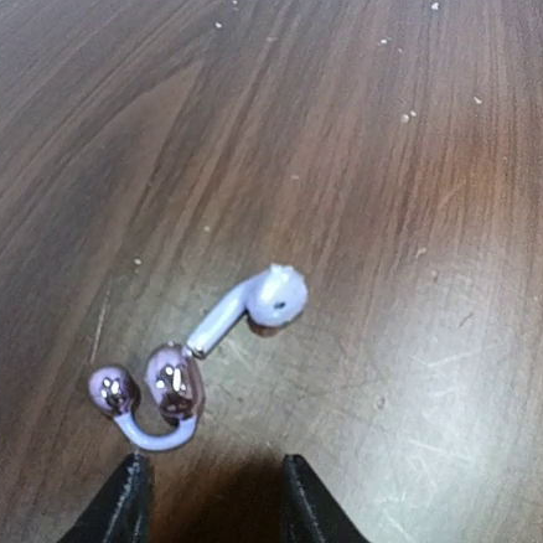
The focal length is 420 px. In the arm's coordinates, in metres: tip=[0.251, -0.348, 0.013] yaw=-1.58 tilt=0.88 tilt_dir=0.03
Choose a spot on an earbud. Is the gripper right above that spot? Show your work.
Earbud: at (272, 295)
Where the gripper would land: (215, 473)
Offset right in the image: about 0.015 m
Offset up in the image: about 0.042 m
Image right, in the arm's axes = (cos(yaw), sin(yaw)) = (cos(-1.58), sin(-1.58)) = (-0.009, -1.000)
Image up, in the arm's axes = (-sin(yaw), cos(yaw)) = (1.000, -0.009)
Move = offset right * image right + offset up * image up = 0.015 * (-0.009, -1.000) + 0.042 * (1.000, -0.009) = (0.042, -0.015) m
New position = tip + move = (0.251, -0.348) + (0.042, -0.015) = (0.293, -0.363) m
Distance to move = sqrt(0.042^2 + (-0.015)^2) = 0.045 m
Lined up (within 0.02 m)? 0.045 >= 0.02, so no
